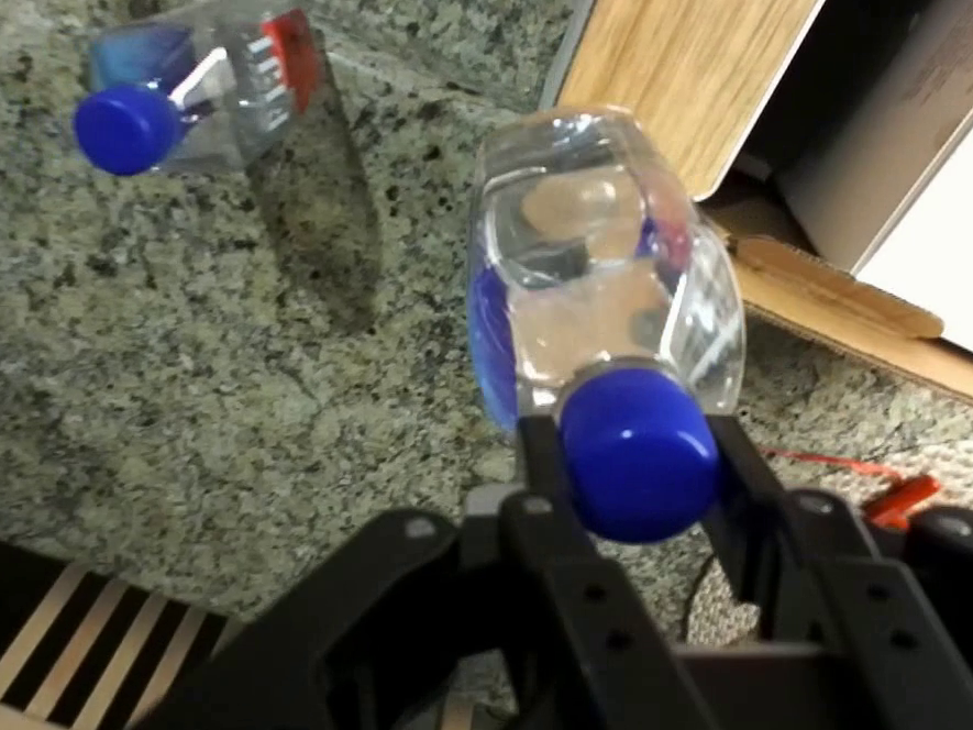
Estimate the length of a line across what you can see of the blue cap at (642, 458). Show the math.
Actual size ≈ 3.5 cm
Edges: (620, 369), (662, 539)
Size in pixels = √((662 - 620)² + (539 - 369)²) = 175 px
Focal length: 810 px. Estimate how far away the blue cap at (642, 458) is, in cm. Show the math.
Distance from the camera = focal length × actual size / size in pixels = 810 × 3.5 / 175 = 16.2 cm
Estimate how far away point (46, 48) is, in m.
0.454
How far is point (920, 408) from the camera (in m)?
0.525
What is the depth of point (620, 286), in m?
0.191
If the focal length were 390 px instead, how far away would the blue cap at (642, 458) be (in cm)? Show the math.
Distance from the camera = focal length × actual size / size in pixels = 390 × 3.5 / 175 = 7.8 cm
